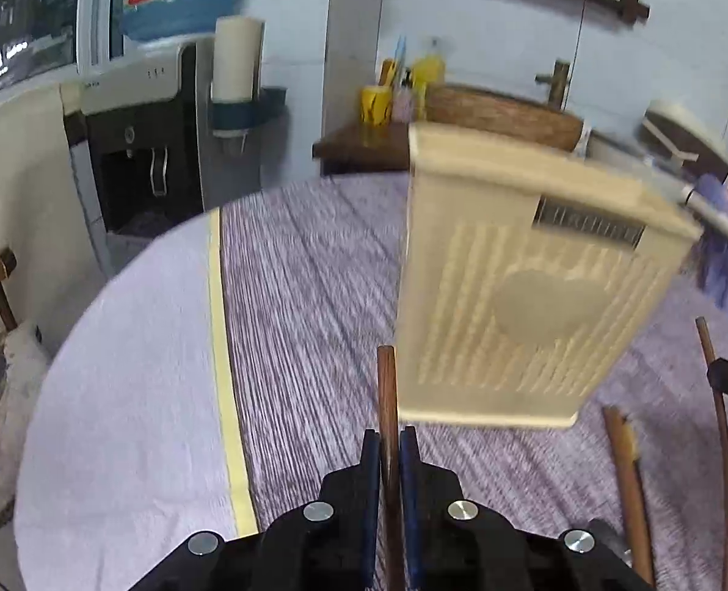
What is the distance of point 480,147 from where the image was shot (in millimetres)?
182

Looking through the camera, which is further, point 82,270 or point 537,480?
point 82,270

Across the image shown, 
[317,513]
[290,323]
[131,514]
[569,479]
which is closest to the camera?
[317,513]

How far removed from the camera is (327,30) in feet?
2.19

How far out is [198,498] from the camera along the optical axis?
16.5 centimetres

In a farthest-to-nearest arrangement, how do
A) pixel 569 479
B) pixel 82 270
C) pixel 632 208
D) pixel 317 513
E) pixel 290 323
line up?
pixel 82 270, pixel 290 323, pixel 569 479, pixel 632 208, pixel 317 513

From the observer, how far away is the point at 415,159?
5.06 inches

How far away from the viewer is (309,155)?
2.787 feet

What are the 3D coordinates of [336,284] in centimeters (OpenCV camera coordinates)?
(-2.4, -1.0, 32.7)

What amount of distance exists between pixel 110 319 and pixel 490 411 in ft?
1.02

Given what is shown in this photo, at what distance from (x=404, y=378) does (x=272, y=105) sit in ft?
2.23

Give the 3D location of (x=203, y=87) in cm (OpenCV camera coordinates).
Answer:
(-30.0, -39.3, 57.3)

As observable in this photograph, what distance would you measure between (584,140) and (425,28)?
0.57 metres

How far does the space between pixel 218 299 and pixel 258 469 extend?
0.524ft

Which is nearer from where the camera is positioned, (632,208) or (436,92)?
(632,208)

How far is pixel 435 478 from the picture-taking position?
0.285 feet

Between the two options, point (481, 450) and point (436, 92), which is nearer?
point (481, 450)

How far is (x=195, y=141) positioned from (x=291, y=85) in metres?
0.28

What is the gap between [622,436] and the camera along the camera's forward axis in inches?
7.82

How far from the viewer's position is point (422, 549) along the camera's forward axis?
63mm

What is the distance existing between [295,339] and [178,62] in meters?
0.56

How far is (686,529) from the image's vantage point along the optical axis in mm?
139

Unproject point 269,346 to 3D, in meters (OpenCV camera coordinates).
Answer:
(-0.069, 0.036, 0.263)
